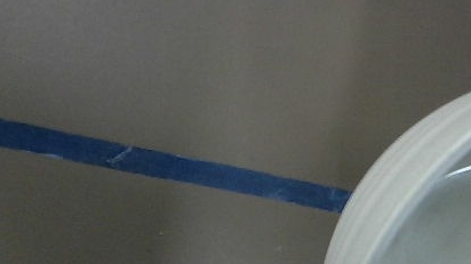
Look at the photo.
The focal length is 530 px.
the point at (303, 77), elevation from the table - 0 mm
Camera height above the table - 184 mm
